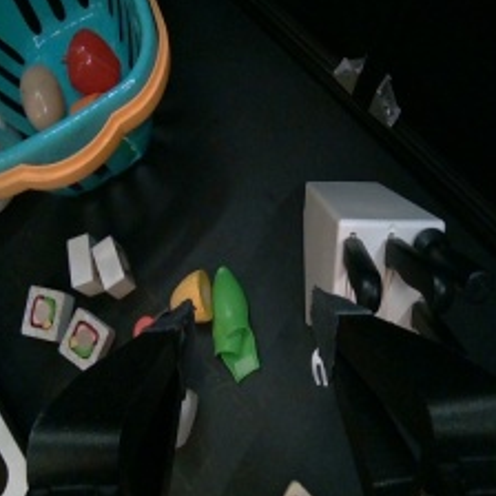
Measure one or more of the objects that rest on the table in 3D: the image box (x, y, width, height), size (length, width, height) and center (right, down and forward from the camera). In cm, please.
white toy block: [91, 237, 44, 62]; [4.1, 2.7, 3.8]; [-13.1, 2.5, 34.8] cm
white toy block: [66, 232, 38, 65]; [4.2, 2.8, 3.6]; [-16.1, 2.4, 35.0] cm

